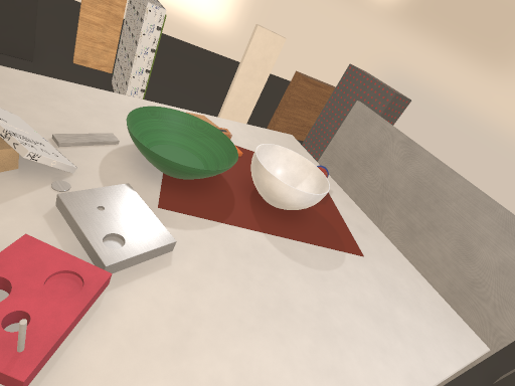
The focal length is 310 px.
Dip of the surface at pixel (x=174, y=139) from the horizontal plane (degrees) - 41°
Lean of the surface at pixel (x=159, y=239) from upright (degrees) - 90°
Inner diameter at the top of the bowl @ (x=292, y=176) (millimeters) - 172 millimeters
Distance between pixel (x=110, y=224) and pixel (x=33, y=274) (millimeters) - 108 millimeters
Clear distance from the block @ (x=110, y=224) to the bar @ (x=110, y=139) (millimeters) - 133 millimeters
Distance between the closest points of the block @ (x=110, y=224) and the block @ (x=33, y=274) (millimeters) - 4 millimeters
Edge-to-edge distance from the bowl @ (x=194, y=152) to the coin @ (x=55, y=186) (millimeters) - 118 millimeters
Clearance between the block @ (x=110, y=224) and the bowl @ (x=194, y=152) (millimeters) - 57 millimeters
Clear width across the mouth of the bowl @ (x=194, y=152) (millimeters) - 215 millimeters
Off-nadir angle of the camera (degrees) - 60°
